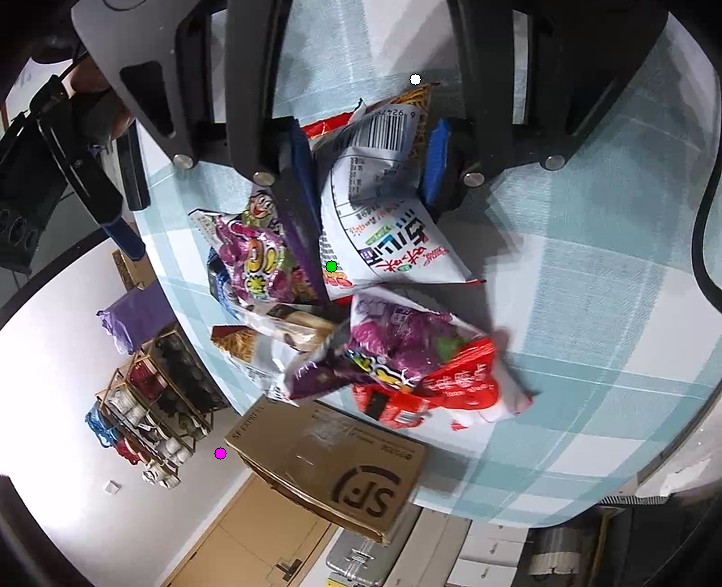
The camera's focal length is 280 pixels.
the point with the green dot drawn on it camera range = 5 inches.
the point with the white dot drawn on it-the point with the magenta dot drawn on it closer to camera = The point with the white dot drawn on it.
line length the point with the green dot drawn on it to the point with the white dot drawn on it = 4 inches.
